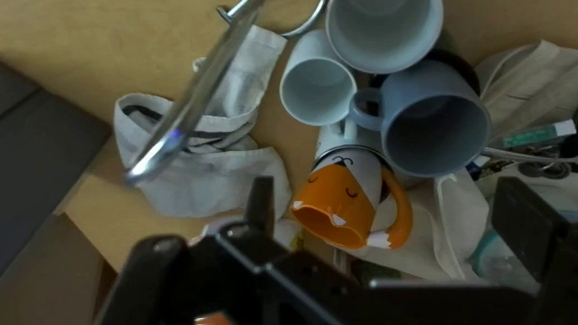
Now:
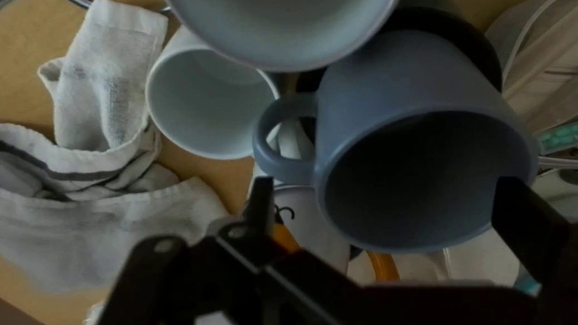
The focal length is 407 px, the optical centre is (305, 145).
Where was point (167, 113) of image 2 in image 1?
[288, 94]
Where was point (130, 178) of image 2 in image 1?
[230, 142]
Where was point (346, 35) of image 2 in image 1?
[405, 58]
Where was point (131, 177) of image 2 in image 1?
[231, 141]
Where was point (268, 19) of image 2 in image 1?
[363, 46]
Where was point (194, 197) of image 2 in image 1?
[271, 160]
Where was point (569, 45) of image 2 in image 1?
[523, 80]
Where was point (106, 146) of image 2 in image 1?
[223, 117]
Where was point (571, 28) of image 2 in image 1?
[523, 70]
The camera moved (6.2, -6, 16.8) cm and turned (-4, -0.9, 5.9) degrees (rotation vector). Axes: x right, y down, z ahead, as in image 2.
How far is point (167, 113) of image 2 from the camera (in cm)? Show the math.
Match in image 1: (288, 94)
Lens distortion: small
With the camera's turn undone = (288, 94) rotated by (4, 0.9, -5.9) degrees = (288, 67)
Disparity in x = 288 - 167 = 121 px
Pixels from centre = 288 - 305 = -17 px
Depth = (focal length * move right - pixels from centre * move ahead) / disparity = (407 * 6.2 - (-17) * 16.8) / 121 = (2523.4 - (-285.6)) / 121 = 2809 / 121 = 23.2 cm
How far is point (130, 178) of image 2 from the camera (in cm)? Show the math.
Match in image 1: (230, 142)
Lens distortion: small
With the camera's turn undone = (230, 142) rotated by (4, 0.9, -5.9) degrees = (235, 121)
Disparity in x = 235 - 130 = 105 px
Pixels from centre = 235 - 305 = -70 px
Depth = (focal length * move right - pixels from centre * move ahead) / disparity = (407 * 6.2 - (-70) * 16.8) / 105 = (2523.4 - (-1176)) / 105 = 3699.4 / 105 = 35.2 cm
